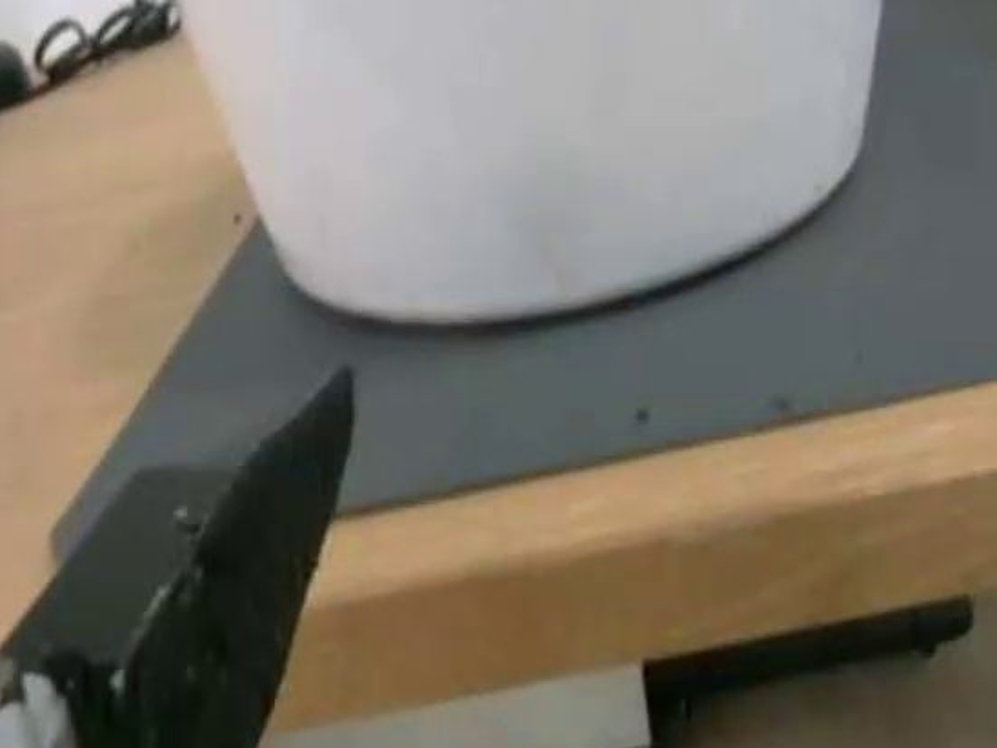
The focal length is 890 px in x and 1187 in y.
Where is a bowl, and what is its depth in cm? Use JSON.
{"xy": [515, 40], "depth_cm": 18.5}
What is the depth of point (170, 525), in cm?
9.3
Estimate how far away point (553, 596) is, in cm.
17.5
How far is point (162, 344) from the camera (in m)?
0.261
